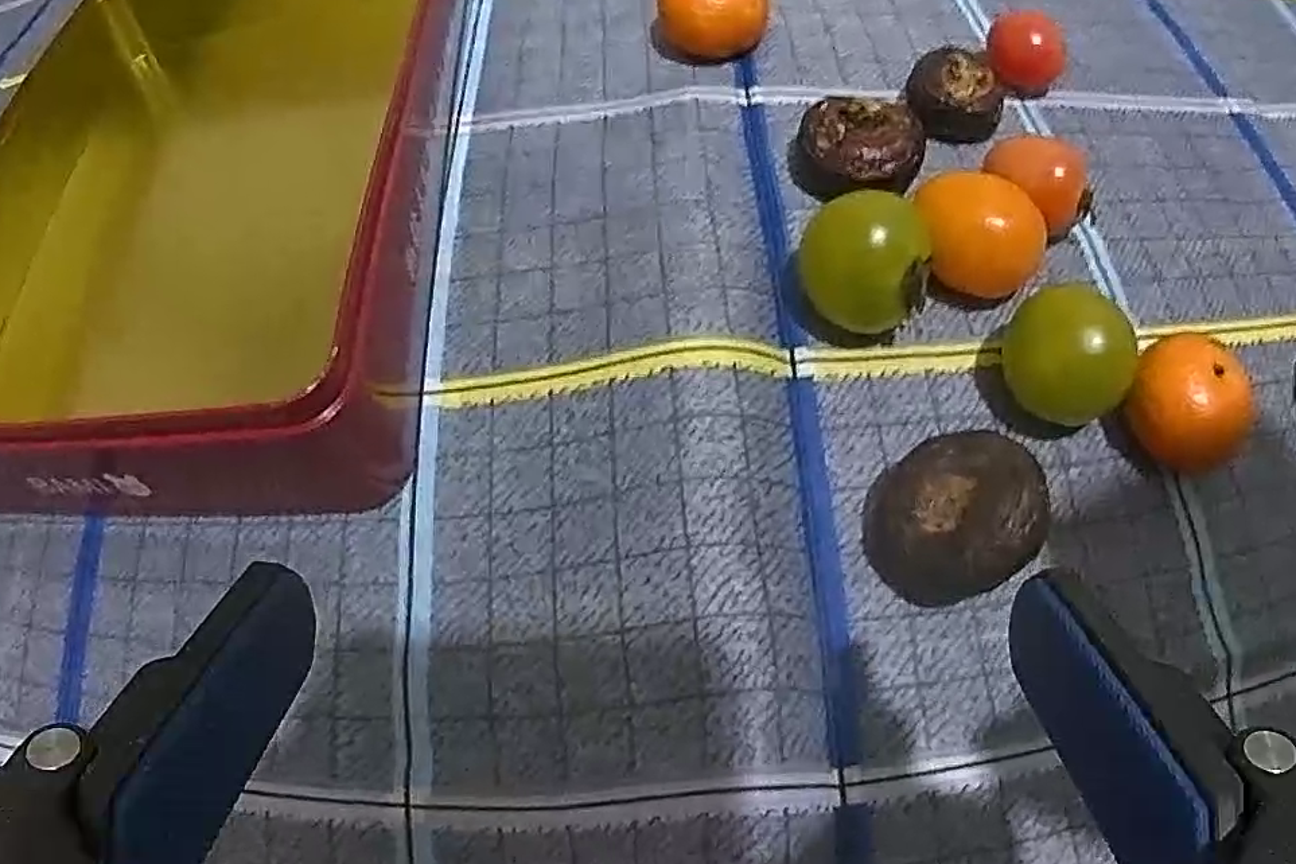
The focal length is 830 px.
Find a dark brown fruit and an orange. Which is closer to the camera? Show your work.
Dark brown fruit: pixel (853, 143), depth ~ 23.9 cm
Orange: pixel (988, 228), depth ~ 20.9 cm
Comparison: 20.9 < 23.9
Answer: orange
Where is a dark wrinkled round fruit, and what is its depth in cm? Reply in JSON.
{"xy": [958, 513], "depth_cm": 16.7}
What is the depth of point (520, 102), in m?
0.289
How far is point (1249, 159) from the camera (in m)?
0.262
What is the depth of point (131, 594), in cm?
18.5
